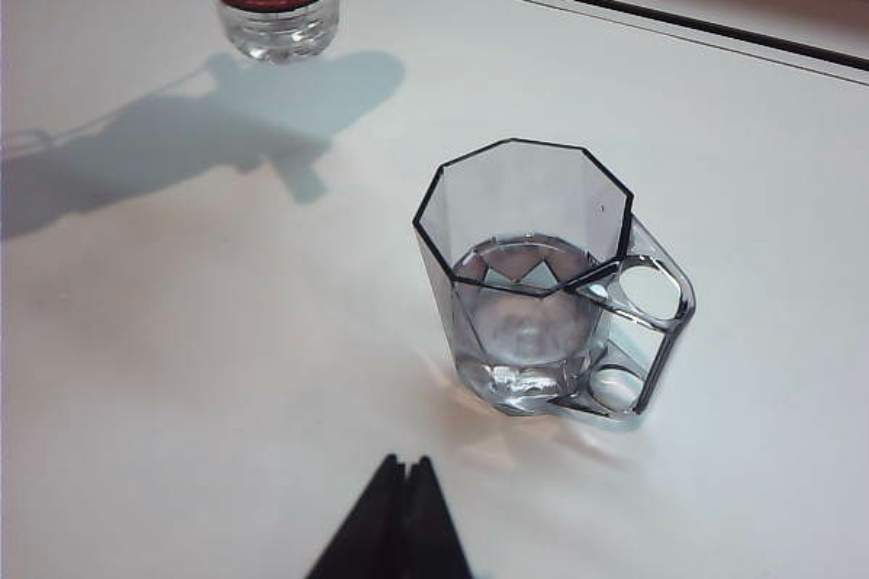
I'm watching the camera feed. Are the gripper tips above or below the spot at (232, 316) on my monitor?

Below.

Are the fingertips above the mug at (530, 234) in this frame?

No.

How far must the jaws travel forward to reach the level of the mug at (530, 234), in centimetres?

18.7cm.

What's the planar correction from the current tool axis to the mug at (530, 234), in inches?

1.2in to the right, 2.9in down.

